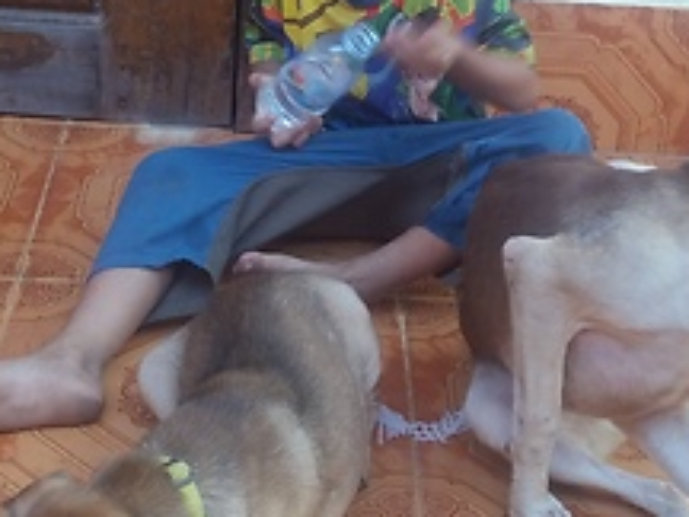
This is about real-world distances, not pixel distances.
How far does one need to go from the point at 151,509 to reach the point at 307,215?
3.86 feet

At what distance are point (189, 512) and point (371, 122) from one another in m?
1.33

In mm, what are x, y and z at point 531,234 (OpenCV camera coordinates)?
(282, -37, 2505)

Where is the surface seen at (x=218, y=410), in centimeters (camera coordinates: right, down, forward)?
(-18, 21, 233)

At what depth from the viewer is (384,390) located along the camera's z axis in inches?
114

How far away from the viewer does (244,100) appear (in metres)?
3.74

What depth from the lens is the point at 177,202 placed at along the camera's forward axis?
3.05 meters

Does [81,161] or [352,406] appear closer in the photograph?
[352,406]

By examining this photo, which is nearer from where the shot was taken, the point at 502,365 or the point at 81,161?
the point at 502,365

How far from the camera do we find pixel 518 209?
257 cm

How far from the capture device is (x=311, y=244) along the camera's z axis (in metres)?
3.28

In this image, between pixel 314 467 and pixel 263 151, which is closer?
pixel 314 467

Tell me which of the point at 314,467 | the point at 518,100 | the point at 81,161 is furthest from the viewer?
the point at 81,161

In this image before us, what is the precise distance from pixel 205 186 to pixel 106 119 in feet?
2.60

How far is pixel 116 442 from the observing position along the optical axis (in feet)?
8.75

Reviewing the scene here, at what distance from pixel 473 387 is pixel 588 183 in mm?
401

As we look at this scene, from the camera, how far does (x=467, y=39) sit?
2999 millimetres

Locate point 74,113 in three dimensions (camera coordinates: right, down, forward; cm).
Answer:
(-62, -33, 379)

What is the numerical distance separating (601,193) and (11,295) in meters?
1.20

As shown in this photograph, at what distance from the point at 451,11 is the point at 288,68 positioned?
0.32 metres

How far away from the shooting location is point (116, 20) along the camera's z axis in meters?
3.68

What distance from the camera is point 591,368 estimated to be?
249 centimetres

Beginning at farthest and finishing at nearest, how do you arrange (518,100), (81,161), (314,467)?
1. (81,161)
2. (518,100)
3. (314,467)
